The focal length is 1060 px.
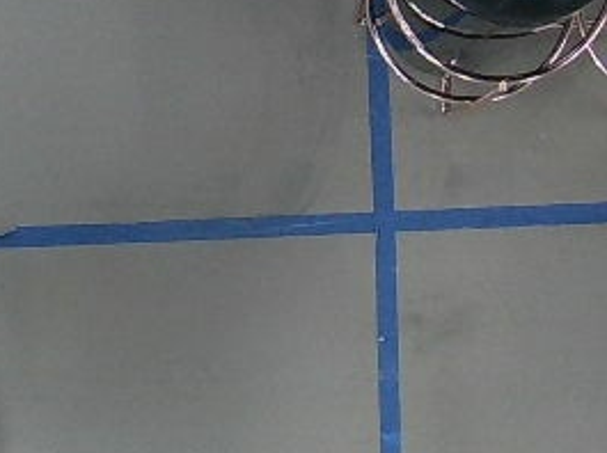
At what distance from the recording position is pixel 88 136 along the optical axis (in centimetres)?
49.7

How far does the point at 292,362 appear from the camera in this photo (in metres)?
0.500

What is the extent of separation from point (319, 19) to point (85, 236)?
0.149 meters

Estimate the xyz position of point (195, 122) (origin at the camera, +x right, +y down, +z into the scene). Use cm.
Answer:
(-5.0, -4.8, 49.9)

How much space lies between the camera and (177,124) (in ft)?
1.635

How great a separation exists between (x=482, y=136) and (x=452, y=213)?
39 millimetres

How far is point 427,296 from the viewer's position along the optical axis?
0.502m

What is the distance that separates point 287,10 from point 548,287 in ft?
0.586

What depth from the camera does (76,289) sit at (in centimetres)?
49.8

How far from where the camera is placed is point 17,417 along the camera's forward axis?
1.631 ft

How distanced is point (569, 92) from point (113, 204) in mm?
220

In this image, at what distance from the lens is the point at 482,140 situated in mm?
502

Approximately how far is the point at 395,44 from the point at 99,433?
0.751 ft

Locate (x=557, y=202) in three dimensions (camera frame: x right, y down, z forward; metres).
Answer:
(0.120, -0.011, 0.503)

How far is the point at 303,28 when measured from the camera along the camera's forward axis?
50.0cm

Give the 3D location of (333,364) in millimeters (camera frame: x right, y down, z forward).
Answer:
(14, 66, 501)

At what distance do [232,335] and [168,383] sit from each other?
0.126 feet

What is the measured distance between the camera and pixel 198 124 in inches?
19.63
